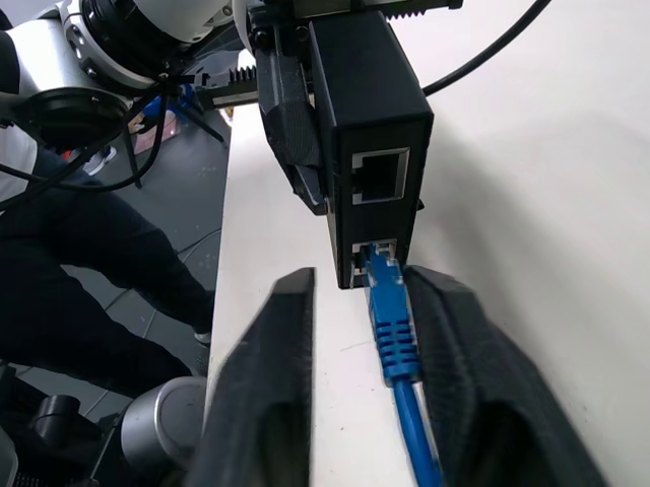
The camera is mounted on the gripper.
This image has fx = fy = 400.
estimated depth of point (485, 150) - 25.7cm
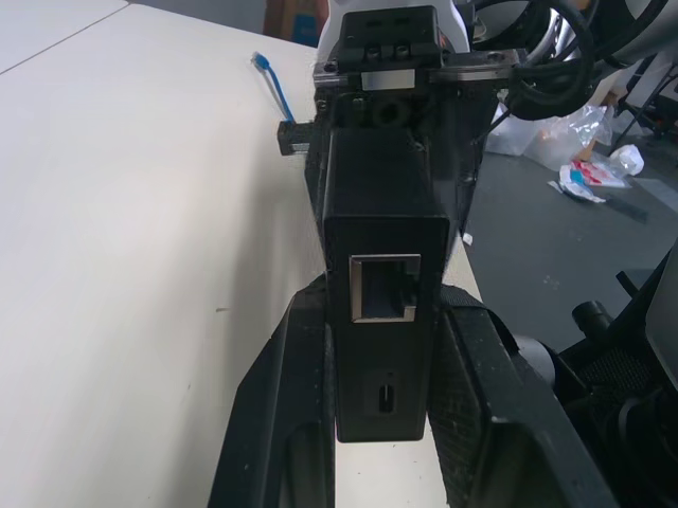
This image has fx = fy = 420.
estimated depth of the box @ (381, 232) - 6.8cm
